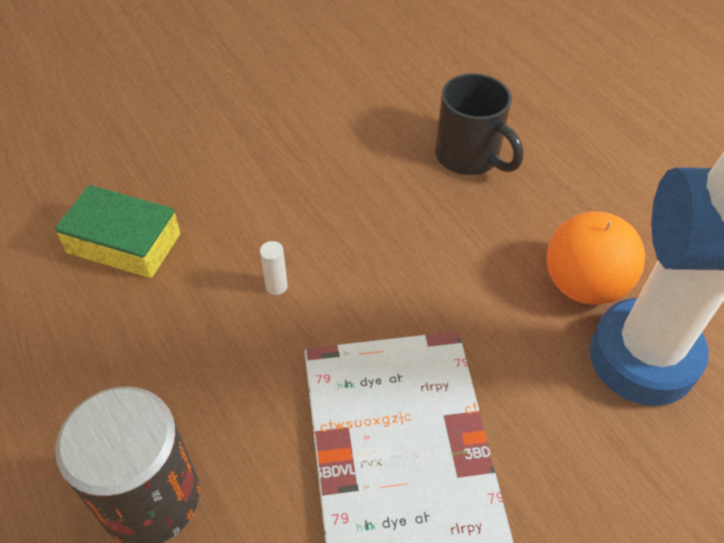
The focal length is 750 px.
From the viewpoint of this photo, the can seen at (129,465) is 462 millimeters away.
The can seen at (129,465) lies at a distance from the sponge seen at (119,231) of about 271 millimeters.
From where the picture was taken, the cylinder seen at (273,267) is about 644 millimeters away.
